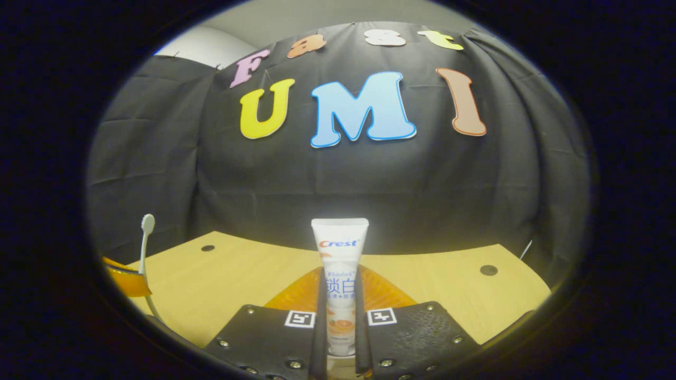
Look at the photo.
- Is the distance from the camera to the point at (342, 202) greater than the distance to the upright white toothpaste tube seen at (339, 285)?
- yep
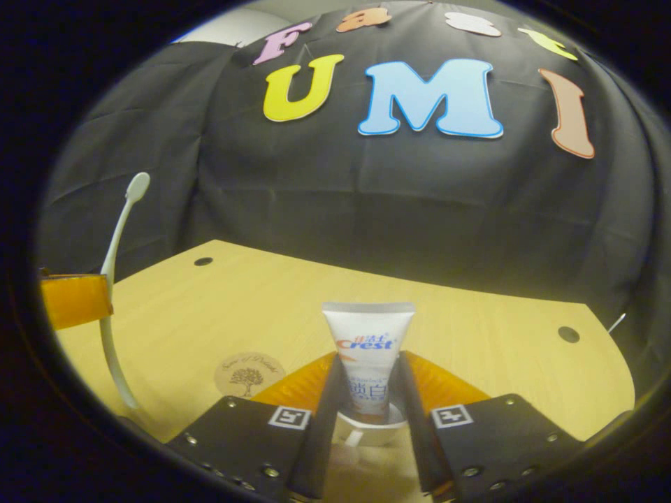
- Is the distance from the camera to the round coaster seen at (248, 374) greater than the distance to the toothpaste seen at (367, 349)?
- yep
